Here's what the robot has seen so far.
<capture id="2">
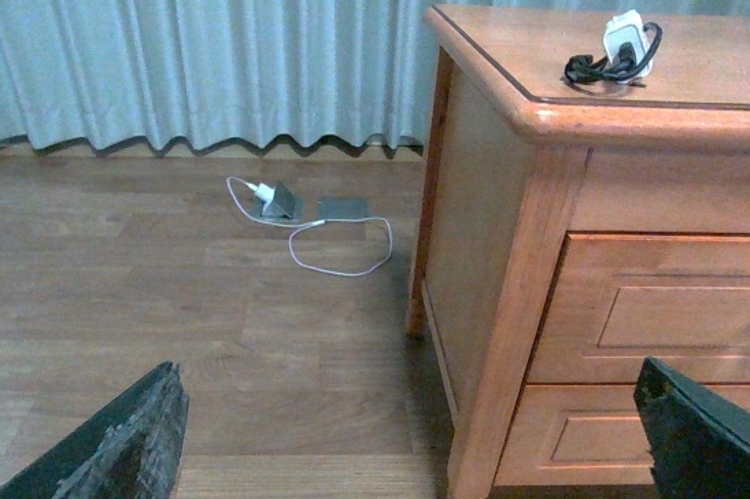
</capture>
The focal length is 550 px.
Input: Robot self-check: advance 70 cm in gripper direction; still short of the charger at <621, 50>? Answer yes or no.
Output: No
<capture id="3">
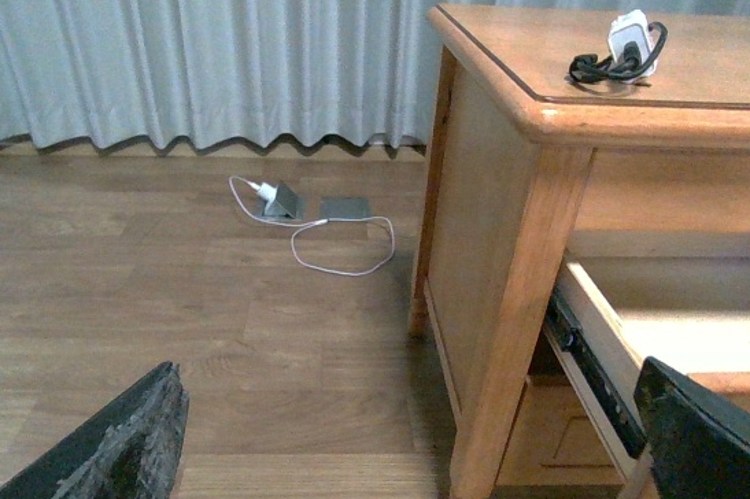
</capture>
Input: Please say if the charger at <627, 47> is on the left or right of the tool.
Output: Right
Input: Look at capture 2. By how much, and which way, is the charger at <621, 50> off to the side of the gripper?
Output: 16.8 cm right
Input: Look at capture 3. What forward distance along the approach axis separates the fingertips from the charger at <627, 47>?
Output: About 29.8 cm
